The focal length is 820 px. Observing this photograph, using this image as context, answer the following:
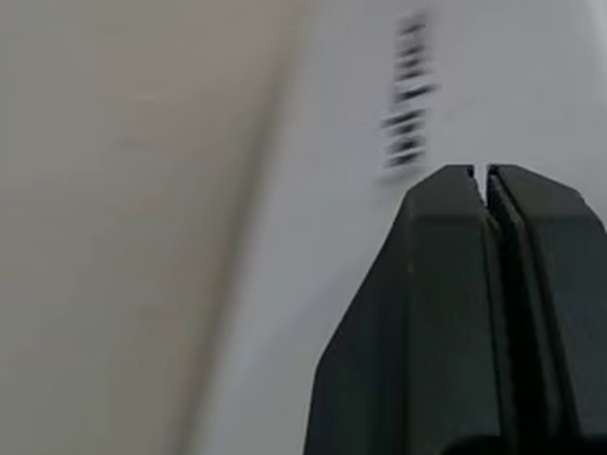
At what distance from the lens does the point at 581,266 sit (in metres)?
0.07

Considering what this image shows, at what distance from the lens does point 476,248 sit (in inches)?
2.85

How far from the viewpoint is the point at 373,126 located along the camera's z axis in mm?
149

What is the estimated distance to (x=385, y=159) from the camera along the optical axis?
0.14 metres

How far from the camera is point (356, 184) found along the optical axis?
140mm

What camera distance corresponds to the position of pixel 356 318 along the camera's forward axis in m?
0.07

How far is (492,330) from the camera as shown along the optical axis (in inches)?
2.59

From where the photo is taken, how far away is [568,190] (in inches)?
3.28

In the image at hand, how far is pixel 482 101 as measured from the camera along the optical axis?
13.5 cm
